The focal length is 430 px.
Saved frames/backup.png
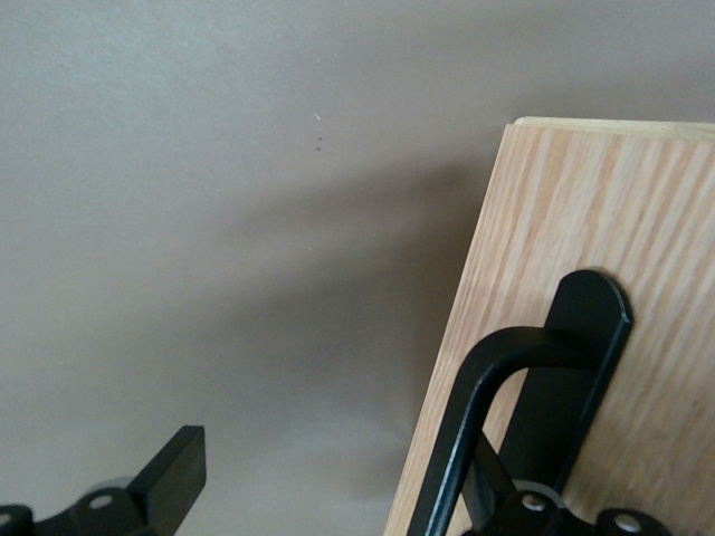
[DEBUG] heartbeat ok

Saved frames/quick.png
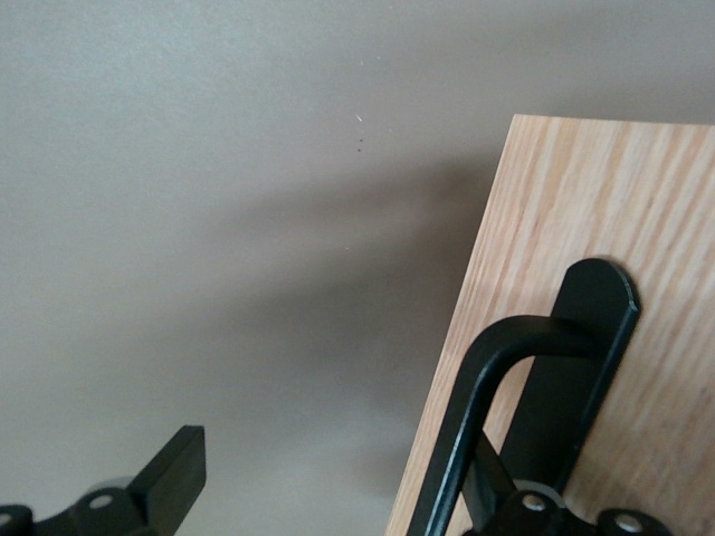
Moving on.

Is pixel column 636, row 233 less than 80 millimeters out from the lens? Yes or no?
No
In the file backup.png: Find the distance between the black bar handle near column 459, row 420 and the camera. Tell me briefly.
Around 127 millimeters.
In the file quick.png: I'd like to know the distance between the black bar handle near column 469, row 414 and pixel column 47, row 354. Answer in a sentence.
My estimate is 369 millimeters.
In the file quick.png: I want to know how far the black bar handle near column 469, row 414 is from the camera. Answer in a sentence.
It's 124 millimeters away.
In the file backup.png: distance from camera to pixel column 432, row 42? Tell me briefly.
Maybe 321 millimeters.
